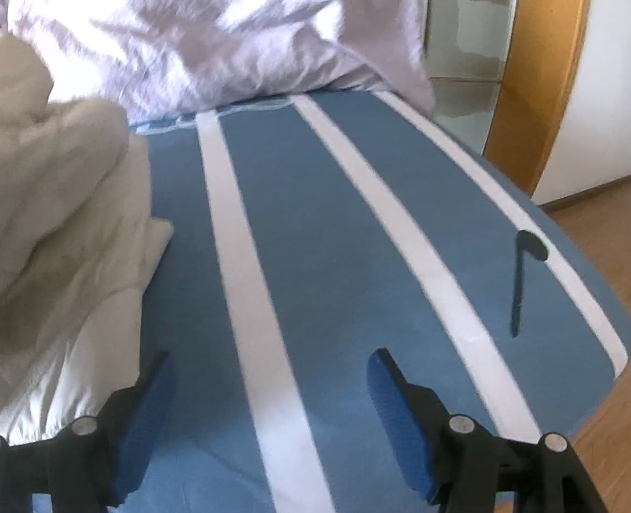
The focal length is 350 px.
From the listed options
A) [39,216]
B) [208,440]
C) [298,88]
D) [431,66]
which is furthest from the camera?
[431,66]

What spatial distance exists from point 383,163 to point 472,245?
12.7cm

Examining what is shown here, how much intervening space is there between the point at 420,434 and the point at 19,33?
1.901 feet

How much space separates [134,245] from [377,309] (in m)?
0.156

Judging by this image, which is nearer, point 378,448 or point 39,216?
point 39,216

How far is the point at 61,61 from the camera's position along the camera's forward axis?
0.995 ft

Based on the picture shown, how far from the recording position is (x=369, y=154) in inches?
13.83

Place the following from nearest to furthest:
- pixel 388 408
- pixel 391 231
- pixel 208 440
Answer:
pixel 388 408 → pixel 208 440 → pixel 391 231

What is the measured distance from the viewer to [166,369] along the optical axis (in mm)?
101

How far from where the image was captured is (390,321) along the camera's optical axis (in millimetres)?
213

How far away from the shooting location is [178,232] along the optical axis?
0.869 feet

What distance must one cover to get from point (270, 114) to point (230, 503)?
0.416m

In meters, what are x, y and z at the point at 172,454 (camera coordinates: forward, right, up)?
(0.149, -0.072, -0.104)

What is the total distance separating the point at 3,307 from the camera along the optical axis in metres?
0.125

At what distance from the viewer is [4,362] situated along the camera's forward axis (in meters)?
0.113

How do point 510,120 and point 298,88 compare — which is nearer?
point 298,88

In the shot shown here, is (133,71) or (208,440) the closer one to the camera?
(208,440)

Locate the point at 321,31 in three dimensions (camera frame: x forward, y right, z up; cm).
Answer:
(41.6, 1.8, 31.7)

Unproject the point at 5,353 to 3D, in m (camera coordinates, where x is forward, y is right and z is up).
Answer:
(0.117, -0.153, -0.048)

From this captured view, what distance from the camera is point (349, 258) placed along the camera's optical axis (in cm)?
24.9

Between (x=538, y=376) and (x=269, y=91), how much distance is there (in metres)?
0.449

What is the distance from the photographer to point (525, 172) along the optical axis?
3.936ft
